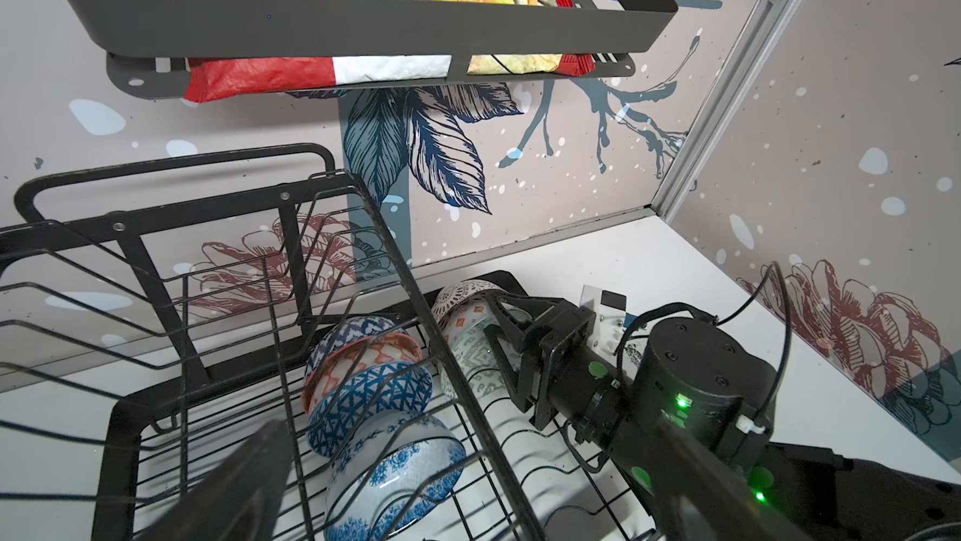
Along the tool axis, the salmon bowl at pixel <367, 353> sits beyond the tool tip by 18.0 cm.
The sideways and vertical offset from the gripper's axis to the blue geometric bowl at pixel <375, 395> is 7.3 cm left and 16.7 cm down.
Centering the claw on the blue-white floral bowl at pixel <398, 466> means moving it 4.9 cm left and 18.9 cm down.
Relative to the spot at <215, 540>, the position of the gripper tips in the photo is higher.
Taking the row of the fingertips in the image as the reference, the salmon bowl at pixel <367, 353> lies above it.
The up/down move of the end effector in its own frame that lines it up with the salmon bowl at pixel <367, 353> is 14.9 cm down.
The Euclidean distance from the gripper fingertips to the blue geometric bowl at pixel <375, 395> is 23.8 cm.
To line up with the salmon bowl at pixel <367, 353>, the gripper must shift left.
